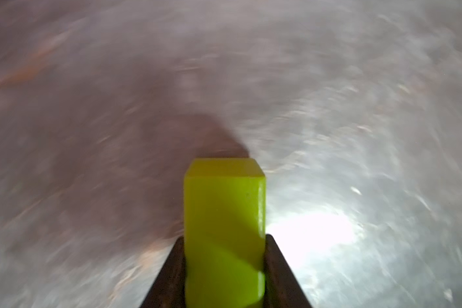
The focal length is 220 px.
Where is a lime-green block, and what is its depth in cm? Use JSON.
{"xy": [225, 183], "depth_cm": 7.8}
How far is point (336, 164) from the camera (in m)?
0.112
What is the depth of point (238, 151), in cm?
10.9
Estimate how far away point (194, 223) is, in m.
0.077
